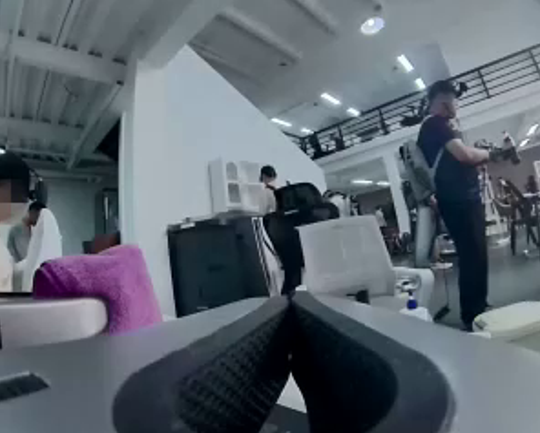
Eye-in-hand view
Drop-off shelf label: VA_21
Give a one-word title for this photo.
Workspace
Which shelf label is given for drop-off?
VA_21
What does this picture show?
A wide-angle view of a large indoor workspace with dark gripper fingers in front, a purple towel on the left, office chairs, and a person standing on the right holding some equipment.
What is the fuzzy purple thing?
A towel or cloth
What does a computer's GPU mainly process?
Graphics and parallel calculations
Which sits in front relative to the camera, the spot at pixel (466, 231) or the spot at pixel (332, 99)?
spot at pixel (466, 231)
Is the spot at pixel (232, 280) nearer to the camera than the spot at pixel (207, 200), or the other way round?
spot at pixel (232, 280)
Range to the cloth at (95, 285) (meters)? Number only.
0.15
